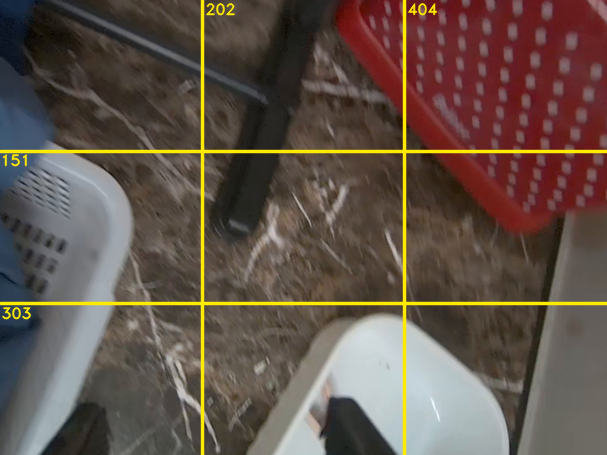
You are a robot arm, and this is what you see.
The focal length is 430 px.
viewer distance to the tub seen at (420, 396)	428 mm
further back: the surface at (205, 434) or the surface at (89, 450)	The surface at (205, 434)
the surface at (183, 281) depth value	355 mm
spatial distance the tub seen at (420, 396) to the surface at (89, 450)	386 mm
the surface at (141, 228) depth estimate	343 mm
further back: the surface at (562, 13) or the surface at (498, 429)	The surface at (498, 429)
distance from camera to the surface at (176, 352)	350 mm
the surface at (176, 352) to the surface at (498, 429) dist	255 mm
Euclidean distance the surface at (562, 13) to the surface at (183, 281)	315 mm
